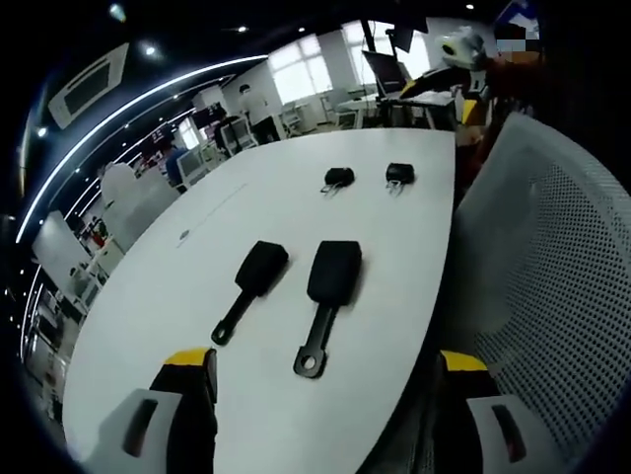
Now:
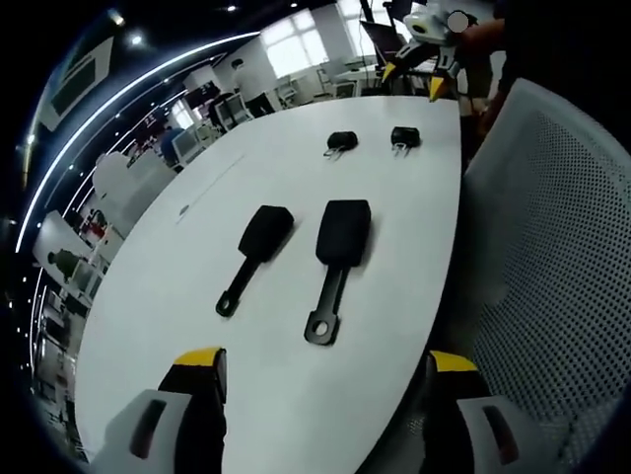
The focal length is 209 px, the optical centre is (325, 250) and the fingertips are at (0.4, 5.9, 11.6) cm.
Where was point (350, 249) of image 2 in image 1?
[340, 289]
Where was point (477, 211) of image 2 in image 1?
[469, 243]
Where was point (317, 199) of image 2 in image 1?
[312, 237]
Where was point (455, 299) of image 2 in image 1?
[443, 331]
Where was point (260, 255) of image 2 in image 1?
[256, 289]
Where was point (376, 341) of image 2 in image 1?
[361, 375]
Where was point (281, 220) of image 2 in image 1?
[276, 257]
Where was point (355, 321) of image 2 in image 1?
[342, 355]
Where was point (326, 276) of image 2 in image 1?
[316, 313]
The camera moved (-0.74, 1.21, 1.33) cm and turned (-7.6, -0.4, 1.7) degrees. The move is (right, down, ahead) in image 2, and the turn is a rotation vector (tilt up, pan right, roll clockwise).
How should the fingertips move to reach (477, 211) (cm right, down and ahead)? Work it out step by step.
Same point in image 1: (469, 243)
Lens distortion: too large to triangulate
Estimated depth ≈ 20.4 cm
Right of the camera ≈ 18.7 cm
Down from the camera ≈ -4.8 cm
Offset = (right, down, depth) - fingertips = (18.7, -4.8, 20.4) - (0.4, 5.9, 11.6) = (18.3, -10.7, 8.8) cm
Would closing now pinch that exact spot? no
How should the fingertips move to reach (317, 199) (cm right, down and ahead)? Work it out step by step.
Same point in image 1: (312, 237)
Lens distortion: small
With the camera's turn undone = (312, 237) rotated by (7.6, 0.4, -1.7) degrees = (312, 209)
Shift in y = 209 - 199 = 10 px
Pixels from centre = 209 - 250 = -41 px
Depth = (focal length * move down - pixels from centre * move ahead) / shift = (209 * 1.21 - (-41) * 1.33) / 10 = (252.89 - (-54.53)) / 10 = 307.42 / 10 = 30.7 cm
Right of the camera = (x - centre x) * depth / focal length = (317 - 325) * 30.7 / 209 = -1.2 cm
Down from the camera = (y - centre y) * depth / focal length = (199 - 250) * 30.7 / 209 = -7.5 cm
Offset = (right, down, depth) - fingertips = (-1.2, -7.5, 30.7) - (0.4, 5.9, 11.6) = (-1.6, -13.4, 19.1) cm
Would closing now pinch that exact spot? no
